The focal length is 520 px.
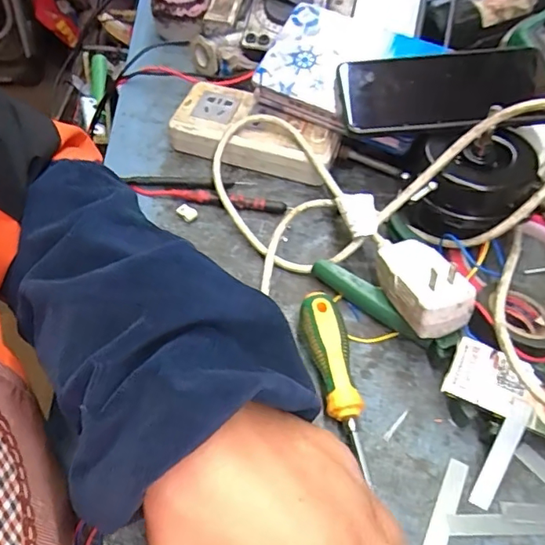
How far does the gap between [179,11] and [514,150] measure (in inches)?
14.42

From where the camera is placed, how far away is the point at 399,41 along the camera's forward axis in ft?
1.497

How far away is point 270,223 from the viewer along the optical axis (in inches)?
17.53

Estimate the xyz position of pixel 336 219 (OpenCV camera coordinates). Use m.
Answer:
(0.052, -0.044, 0.445)

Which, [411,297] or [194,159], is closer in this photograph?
[411,297]

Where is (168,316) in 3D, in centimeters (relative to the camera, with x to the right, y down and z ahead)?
(-4.6, 2.0, 22.9)

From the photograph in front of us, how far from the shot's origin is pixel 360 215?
398mm

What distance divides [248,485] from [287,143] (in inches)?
12.48

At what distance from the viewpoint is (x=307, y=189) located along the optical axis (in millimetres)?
466

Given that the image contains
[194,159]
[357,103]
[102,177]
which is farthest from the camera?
[194,159]

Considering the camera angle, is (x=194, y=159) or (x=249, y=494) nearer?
(x=249, y=494)

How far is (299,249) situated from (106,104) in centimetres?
40.1

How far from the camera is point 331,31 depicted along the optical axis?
1.518 ft

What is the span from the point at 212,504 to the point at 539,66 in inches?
15.50

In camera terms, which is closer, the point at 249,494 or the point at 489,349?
the point at 249,494

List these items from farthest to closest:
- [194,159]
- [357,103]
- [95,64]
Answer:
[95,64] > [194,159] > [357,103]

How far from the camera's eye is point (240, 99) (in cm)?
48.5

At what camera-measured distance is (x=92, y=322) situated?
8.77 inches

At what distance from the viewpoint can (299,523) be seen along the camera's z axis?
197 millimetres

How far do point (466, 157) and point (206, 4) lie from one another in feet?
1.110

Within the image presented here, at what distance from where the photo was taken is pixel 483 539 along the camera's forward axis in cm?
30.7

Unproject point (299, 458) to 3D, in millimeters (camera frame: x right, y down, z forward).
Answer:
(11, 79, 222)

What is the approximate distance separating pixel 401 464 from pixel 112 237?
0.223 m
